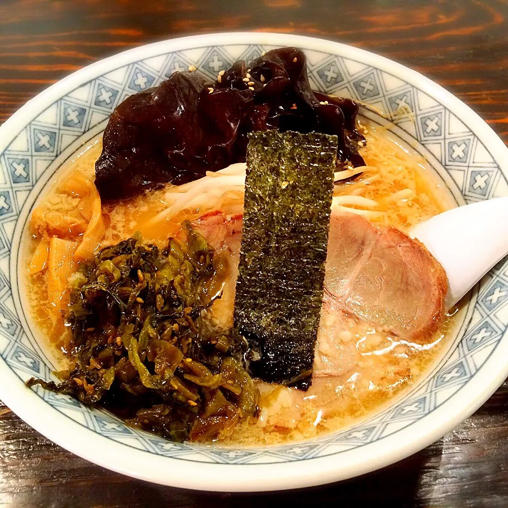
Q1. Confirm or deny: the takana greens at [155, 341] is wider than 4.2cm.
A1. Yep.

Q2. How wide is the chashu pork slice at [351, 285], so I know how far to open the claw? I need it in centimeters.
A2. Approximately 6.5cm.

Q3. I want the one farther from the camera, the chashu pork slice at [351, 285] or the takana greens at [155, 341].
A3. The chashu pork slice.

